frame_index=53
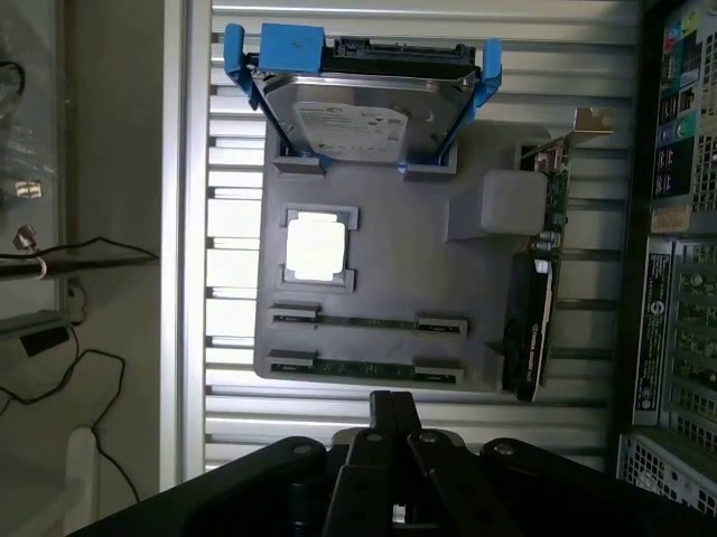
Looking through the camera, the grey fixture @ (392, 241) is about 337mm away.
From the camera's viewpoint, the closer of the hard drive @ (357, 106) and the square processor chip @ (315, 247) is the hard drive.
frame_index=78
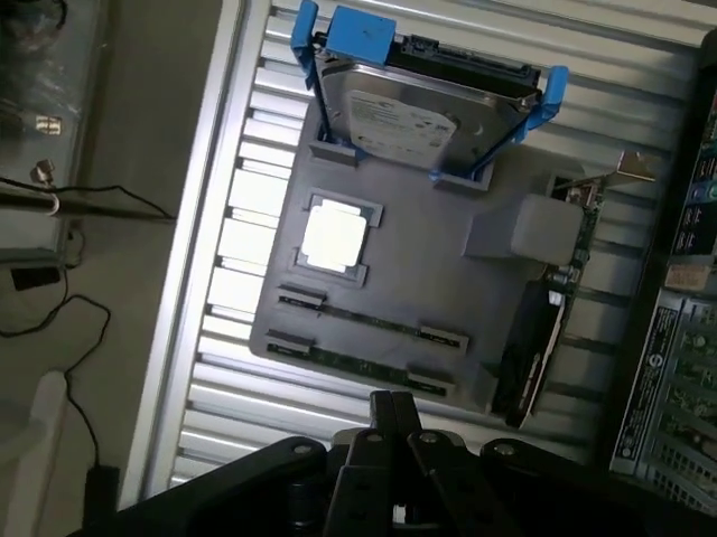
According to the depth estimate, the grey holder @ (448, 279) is 337mm from the camera.
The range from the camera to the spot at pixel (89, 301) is 1200mm.
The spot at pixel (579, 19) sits 333mm from the camera.
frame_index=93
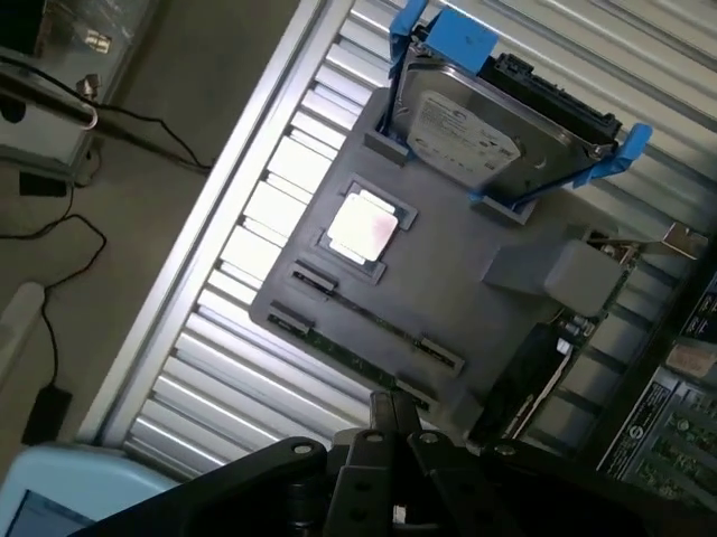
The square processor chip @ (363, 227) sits 322mm from the camera.
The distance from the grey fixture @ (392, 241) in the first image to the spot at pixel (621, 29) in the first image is 237mm.
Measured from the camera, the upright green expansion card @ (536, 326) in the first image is 265mm away.
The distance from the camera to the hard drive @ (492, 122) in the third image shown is 209mm.
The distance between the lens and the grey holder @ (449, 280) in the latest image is 337mm.
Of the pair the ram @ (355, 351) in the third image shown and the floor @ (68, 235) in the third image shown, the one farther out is the floor.
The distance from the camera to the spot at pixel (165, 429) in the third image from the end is 354mm.
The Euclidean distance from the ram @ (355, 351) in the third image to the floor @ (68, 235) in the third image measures 1169mm.
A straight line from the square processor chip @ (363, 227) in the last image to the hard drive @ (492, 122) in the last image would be 134mm long.
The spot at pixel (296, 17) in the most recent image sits 337mm from the camera.
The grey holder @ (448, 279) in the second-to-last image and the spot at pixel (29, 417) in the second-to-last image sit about 1365mm from each other.
